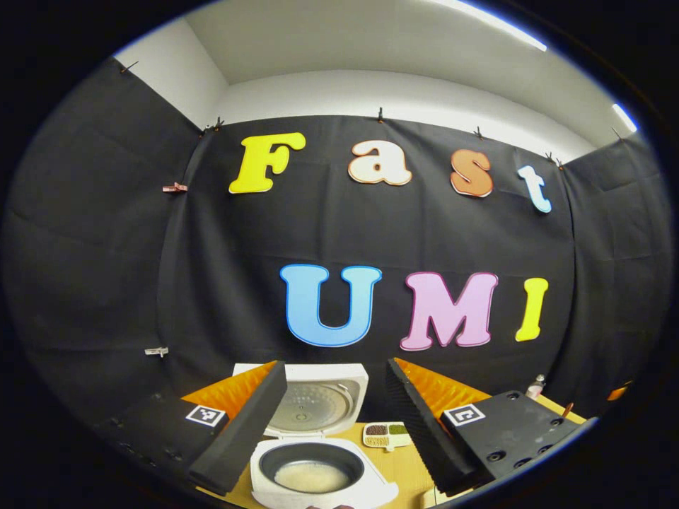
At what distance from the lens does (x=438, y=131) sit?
0.78 meters

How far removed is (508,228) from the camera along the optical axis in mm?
707

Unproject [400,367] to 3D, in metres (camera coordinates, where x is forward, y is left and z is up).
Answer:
(0.124, -0.040, -0.081)

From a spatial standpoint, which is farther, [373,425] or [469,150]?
[469,150]

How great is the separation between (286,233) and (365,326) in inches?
17.33

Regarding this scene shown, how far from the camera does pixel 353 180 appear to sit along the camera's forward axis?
779mm

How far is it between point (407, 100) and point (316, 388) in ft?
4.26

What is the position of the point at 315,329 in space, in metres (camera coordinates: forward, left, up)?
(0.697, 0.076, -0.279)

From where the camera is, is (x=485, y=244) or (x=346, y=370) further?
(x=485, y=244)

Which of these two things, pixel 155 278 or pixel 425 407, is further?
pixel 155 278

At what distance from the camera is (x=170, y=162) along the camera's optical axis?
0.68 metres

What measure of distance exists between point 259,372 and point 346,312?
60.5 centimetres

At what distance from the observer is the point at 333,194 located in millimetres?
771

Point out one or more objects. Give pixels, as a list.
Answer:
- white rice cooker [320,473]

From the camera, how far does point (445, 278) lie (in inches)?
27.68

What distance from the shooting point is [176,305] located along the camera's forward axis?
67.3cm

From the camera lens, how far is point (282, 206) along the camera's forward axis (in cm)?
76.7

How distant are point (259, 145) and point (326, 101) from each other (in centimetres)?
43.8
